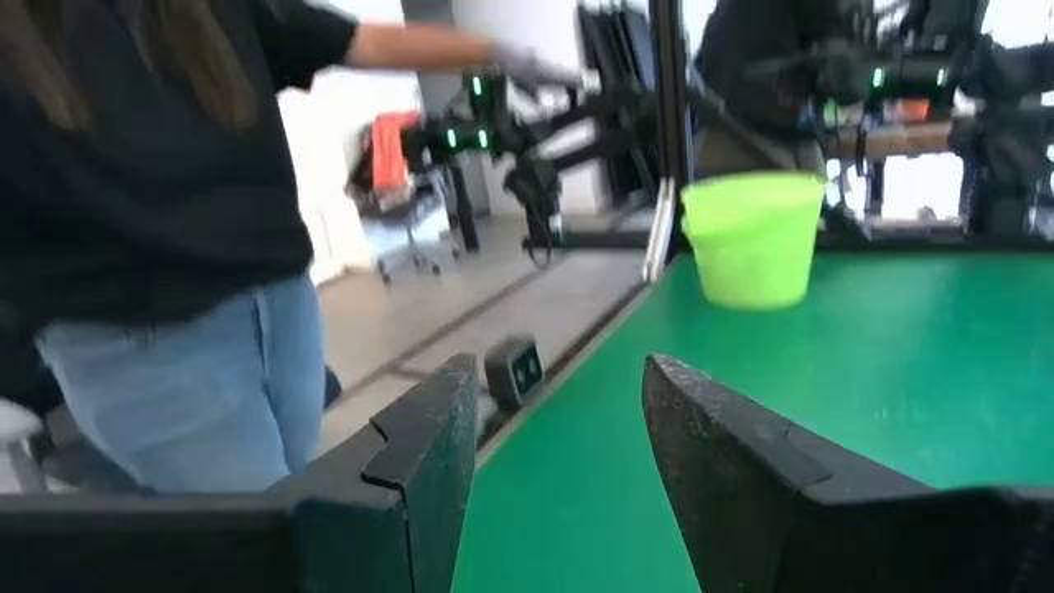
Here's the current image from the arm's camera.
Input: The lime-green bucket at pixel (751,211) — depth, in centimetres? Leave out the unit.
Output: 51.6
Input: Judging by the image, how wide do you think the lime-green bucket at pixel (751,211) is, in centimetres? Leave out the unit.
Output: 12.2
